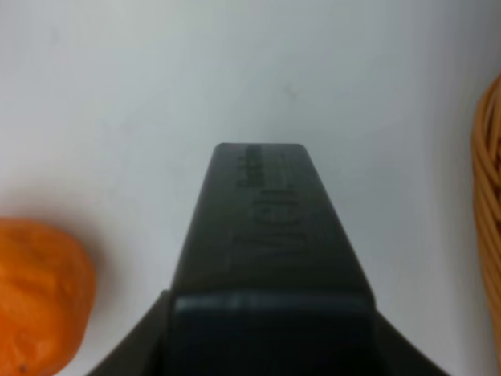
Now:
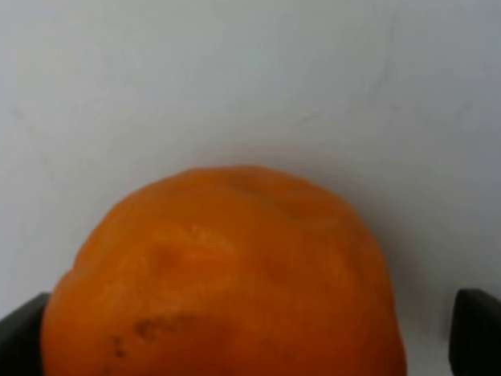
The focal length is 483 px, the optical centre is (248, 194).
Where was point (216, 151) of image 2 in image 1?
[19, 203]
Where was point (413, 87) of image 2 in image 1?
[130, 194]
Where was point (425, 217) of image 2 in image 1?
[129, 257]
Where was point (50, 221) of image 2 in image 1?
out of view
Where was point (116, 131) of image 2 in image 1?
out of view
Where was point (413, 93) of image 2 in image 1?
[130, 197]
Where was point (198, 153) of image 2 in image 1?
[8, 202]
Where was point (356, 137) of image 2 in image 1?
[99, 212]
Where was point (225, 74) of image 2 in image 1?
[30, 165]
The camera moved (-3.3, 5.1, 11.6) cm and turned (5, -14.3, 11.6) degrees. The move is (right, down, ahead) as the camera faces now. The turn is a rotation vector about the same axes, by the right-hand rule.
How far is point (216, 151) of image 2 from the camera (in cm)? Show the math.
Match in image 1: (19, 203)
Lens distortion: small
Without the rotation = (19, 203) rotated by (-5, 14.3, -11.6) degrees = (161, 274)
Parallax in y = 274 - 151 = 123 px
Pixels from centre = 274 - 194 = 80 px
Depth = (focal length * move down - pixels from centre * move ahead) / parallax = (483 * 5.1 - 80 * 11.6) / 123 = (2463.3 - 928) / 123 = 1535.3 / 123 = 12.5 cm
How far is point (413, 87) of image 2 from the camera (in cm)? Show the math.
Match in image 1: (130, 194)
Lens distortion: small
Without the rotation = (130, 194) rotated by (-5, 14.3, -11.6) degrees = (258, 247)
Parallax in y = 247 - 87 = 160 px
Pixels from centre = 247 - 194 = 53 px
Depth = (focal length * move down - pixels from centre * move ahead) / parallax = (483 * 5.1 - 53 * 11.6) / 160 = (2463.3 - 614.8) / 160 = 1848.5 / 160 = 11.6 cm
